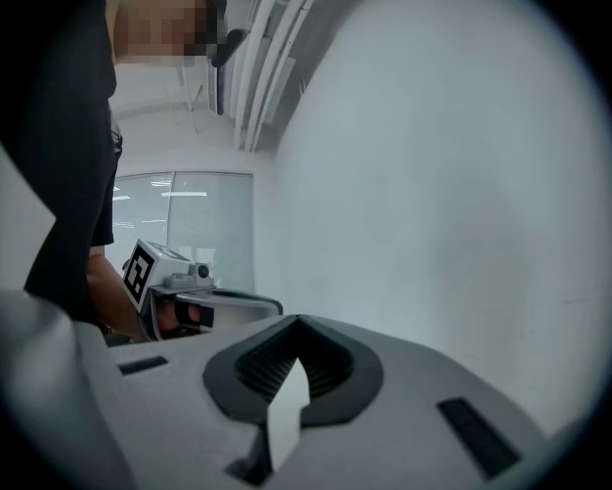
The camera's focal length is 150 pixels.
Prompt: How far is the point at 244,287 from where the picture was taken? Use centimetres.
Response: Estimated at 179.6 centimetres.

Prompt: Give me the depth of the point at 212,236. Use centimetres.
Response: The point at 212,236 sits about 167.8 centimetres away.

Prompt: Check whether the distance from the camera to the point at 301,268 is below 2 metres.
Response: yes

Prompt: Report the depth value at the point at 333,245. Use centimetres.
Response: 75.7 centimetres from the camera.

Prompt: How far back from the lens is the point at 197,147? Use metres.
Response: 1.578 metres from the camera.

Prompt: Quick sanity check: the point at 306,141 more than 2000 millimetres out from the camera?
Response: no

